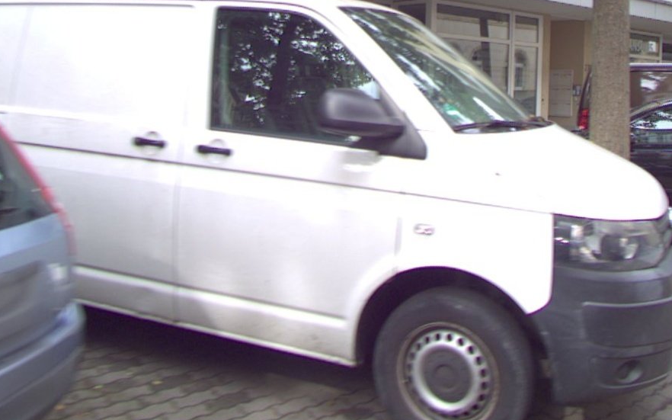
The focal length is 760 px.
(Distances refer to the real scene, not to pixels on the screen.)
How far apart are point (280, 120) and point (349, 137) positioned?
537mm

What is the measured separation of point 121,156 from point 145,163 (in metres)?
0.15

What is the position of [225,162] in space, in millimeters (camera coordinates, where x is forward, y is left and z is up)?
(3528, 522, 217)

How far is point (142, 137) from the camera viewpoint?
145 inches

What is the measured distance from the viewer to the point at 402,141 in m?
3.20

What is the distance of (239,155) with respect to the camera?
3499mm

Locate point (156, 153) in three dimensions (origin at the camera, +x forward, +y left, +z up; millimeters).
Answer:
(3681, 881, 271)

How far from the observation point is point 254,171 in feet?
11.4

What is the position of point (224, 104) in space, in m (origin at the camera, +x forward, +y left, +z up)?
(3.64, 0.55, 0.50)

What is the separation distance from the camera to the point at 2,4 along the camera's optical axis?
165 inches

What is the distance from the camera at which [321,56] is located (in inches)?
188

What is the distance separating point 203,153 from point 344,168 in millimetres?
719

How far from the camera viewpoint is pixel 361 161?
3272mm

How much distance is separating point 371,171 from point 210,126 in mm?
847

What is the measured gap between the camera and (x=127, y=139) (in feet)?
12.3

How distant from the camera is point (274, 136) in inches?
135

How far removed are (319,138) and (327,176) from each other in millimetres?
171
